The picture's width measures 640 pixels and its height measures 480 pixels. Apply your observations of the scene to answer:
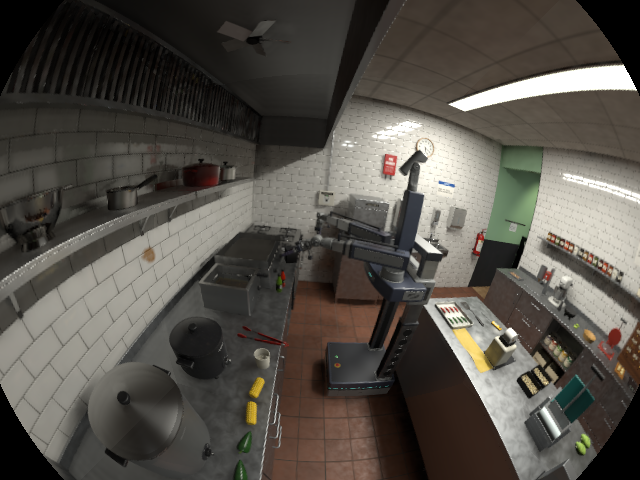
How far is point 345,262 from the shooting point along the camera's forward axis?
2.575 m

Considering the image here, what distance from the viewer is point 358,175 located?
2.798 m

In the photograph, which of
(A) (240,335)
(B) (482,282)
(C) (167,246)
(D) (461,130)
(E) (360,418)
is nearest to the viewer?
(A) (240,335)

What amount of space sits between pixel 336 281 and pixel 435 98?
8.860 ft

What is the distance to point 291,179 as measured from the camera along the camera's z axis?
280.7 cm

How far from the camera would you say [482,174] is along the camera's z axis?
9.013 feet

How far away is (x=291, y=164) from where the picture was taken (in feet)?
8.974

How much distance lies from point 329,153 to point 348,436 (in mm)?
3109

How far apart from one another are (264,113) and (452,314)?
9.748 feet

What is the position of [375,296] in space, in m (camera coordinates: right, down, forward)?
(0.761, 0.775, 2.762)

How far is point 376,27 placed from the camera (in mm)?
200

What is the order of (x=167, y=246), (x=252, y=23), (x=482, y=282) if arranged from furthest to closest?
(x=482, y=282)
(x=167, y=246)
(x=252, y=23)

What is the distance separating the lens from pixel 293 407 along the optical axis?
1352 mm

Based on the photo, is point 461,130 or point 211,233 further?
point 461,130

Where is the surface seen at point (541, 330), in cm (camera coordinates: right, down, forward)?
(249.6, 102.0, 126.7)

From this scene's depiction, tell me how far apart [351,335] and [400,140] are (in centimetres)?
266.0

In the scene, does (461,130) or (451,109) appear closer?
(451,109)

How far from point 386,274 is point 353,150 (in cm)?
212.5

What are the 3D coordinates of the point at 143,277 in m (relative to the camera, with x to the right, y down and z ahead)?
(-0.939, 0.200, 0.838)

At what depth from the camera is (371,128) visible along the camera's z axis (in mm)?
2569

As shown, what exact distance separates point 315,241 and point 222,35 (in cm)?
124.5

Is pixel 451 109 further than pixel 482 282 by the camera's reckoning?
No

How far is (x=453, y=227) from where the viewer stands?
2956 mm
